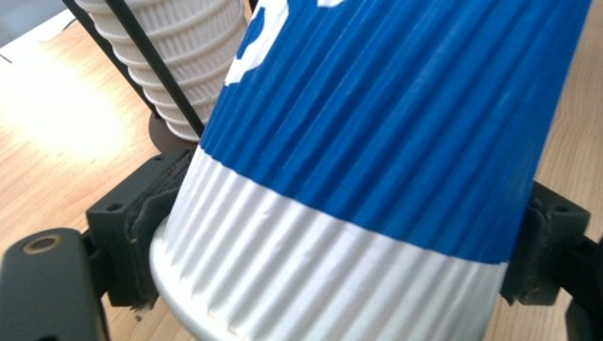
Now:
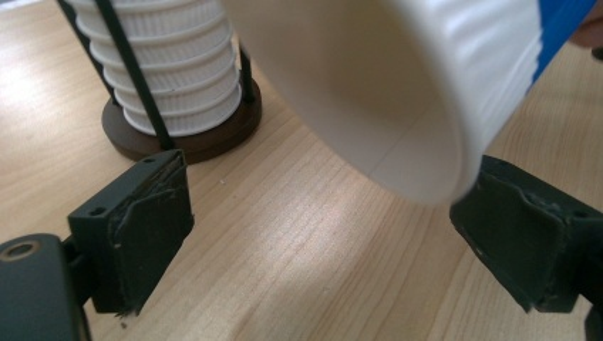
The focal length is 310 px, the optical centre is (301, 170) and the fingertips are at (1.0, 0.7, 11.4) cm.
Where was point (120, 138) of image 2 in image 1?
[168, 149]
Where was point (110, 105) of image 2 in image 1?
[153, 120]
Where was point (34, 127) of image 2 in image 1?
[96, 150]
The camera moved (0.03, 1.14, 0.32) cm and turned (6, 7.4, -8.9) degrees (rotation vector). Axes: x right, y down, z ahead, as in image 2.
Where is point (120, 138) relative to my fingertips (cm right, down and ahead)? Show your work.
Same point in image 1: (168, 149)
Lens distortion: small
Without the rotation = (168, 149) rotated by (-6, -7.4, 8.9) degrees = (121, 156)
Disparity in y = 156 - 138 = 18 px
Pixels from centre = 156 - 170 = -14 px
Depth = (focal length * move down - pixels from centre * move ahead) / disparity = (310 * 1.14 - (-14) * 0.32) / 18 = (353.4 - (-4.48)) / 18 = 357.88 / 18 = 19.9 cm
Right of the camera: about -11.8 cm
Down from the camera: about -2.1 cm
Offset = (right, down, depth) - fingertips = (-11.8, -2.1, 19.9) - (1.0, 0.7, 11.4) = (-12.8, -2.8, 8.5) cm
Between the fingers? no
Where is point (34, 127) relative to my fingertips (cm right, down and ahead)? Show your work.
Same point in image 1: (96, 150)
Lens distortion: small
Without the rotation = (96, 150) rotated by (-6, -7.4, 8.9) degrees = (38, 144)
Disparity in y = 144 - 127 = 17 px
Pixels from centre = 144 - 170 = -26 px
Depth = (focal length * move down - pixels from centre * move ahead) / disparity = (310 * 1.14 - (-26) * 0.32) / 17 = (353.4 - (-8.32)) / 17 = 361.72 / 17 = 21.3 cm
Right of the camera: about -18.6 cm
Down from the camera: about -3.0 cm
Offset = (right, down, depth) - fingertips = (-18.6, -3.0, 21.3) - (1.0, 0.7, 11.4) = (-19.6, -3.7, 9.9) cm
Between the fingers? no
